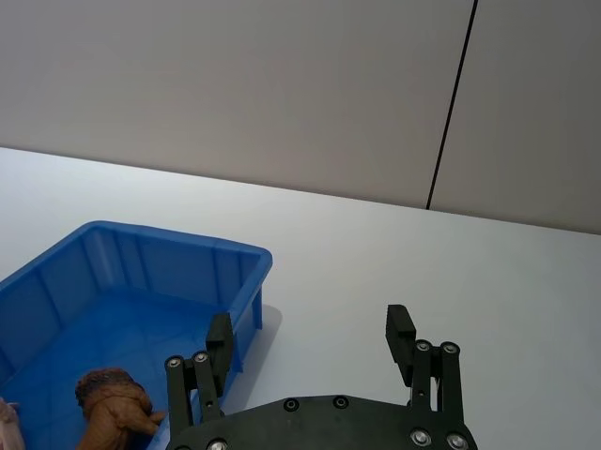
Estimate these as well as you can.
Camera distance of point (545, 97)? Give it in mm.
~419 mm
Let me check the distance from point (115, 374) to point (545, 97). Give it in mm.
~504 mm
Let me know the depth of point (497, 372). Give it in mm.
~301 mm
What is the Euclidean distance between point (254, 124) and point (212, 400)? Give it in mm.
~453 mm
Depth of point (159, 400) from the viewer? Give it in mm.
~267 mm
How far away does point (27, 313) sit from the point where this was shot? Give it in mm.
~278 mm
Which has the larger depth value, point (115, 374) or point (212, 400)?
point (115, 374)
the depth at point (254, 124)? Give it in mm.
~531 mm
